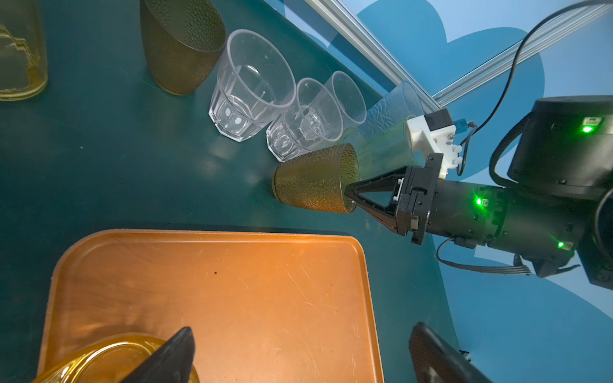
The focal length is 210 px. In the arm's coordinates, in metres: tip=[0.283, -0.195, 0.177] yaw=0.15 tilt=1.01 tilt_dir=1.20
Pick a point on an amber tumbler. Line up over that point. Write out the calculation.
Amber tumbler: pixel (311, 180)
Going straight down, the gripper lands at: (197, 315)
Offset right in the picture ~ 0.089 m
Offset up in the picture ~ 0.137 m
Picture right, in the arm's axes = (cos(yaw), sin(yaw)) = (cos(0.15), sin(0.15)) = (0.989, 0.149)
Picture up, in the arm's axes = (-sin(yaw), cos(yaw)) = (-0.149, 0.989)
Move = offset right * picture right + offset up * picture up = 0.089 * (0.989, 0.149) + 0.137 * (-0.149, 0.989) = (0.068, 0.149) m
Target = tip + move = (0.283, -0.195) + (0.068, 0.149) = (0.351, -0.046) m
Distance to move = sqrt(0.068**2 + 0.149**2) = 0.164 m
Lined up already (within 0.02 m)? 0.164 >= 0.02, so no
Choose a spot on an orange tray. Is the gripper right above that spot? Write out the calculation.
Orange tray: pixel (269, 296)
Going straight down, the gripper lands at: (197, 315)
Offset right in the picture ~ 0.079 m
Offset up in the picture ~ 0.016 m
Picture right, in the arm's axes = (cos(yaw), sin(yaw)) = (cos(0.15), sin(0.15)) = (0.989, 0.149)
Picture up, in the arm's axes = (-sin(yaw), cos(yaw)) = (-0.149, 0.989)
Move = offset right * picture right + offset up * picture up = 0.079 * (0.989, 0.149) + 0.016 * (-0.149, 0.989) = (0.076, 0.028) m
Target = tip + move = (0.283, -0.195) + (0.076, 0.028) = (0.359, -0.167) m
Distance to move = sqrt(0.076**2 + 0.028**2) = 0.081 m
Lined up (within 0.02 m)? 0.081 >= 0.02, so no
